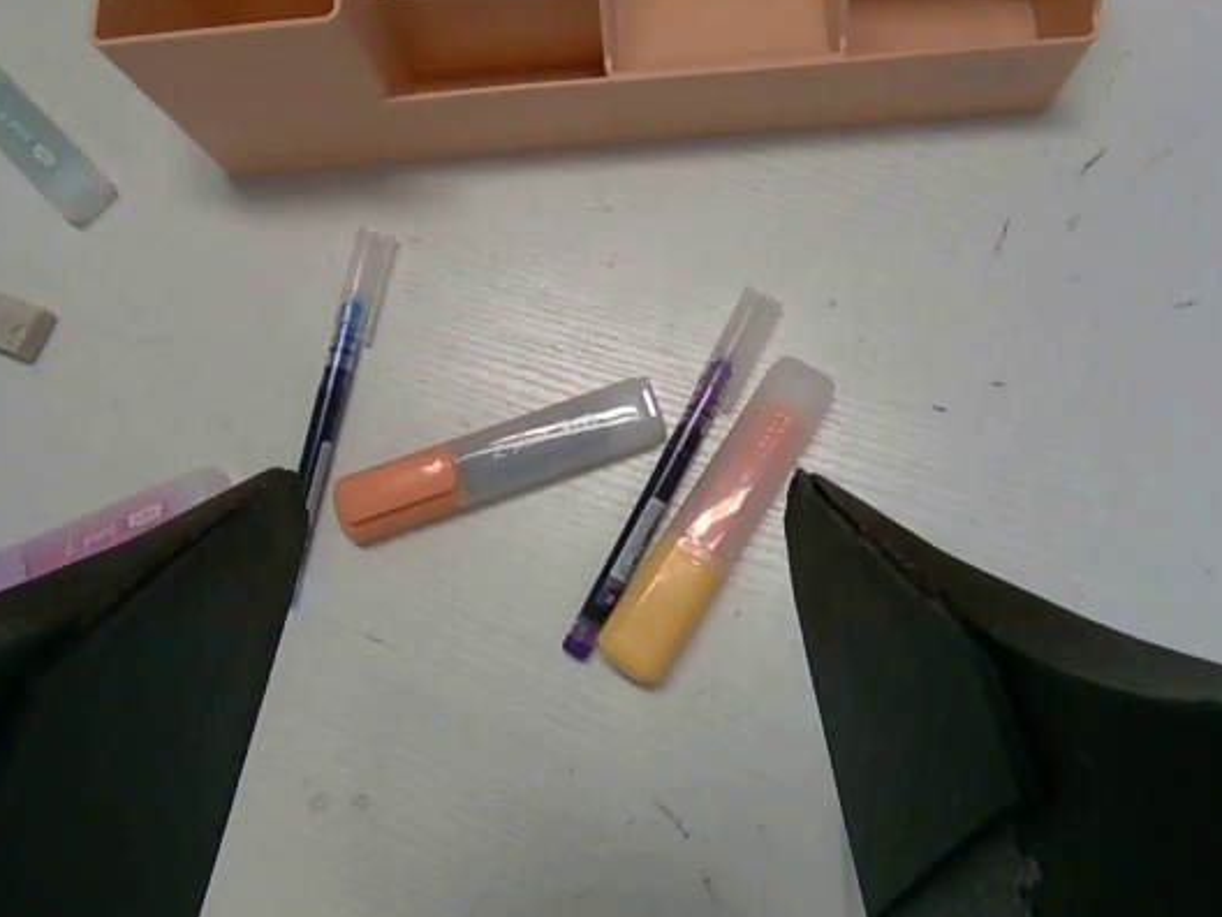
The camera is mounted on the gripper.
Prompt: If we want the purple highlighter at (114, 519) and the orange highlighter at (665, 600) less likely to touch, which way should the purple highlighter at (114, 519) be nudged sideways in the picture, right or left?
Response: left

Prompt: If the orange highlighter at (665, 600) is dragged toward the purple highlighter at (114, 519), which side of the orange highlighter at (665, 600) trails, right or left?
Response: right

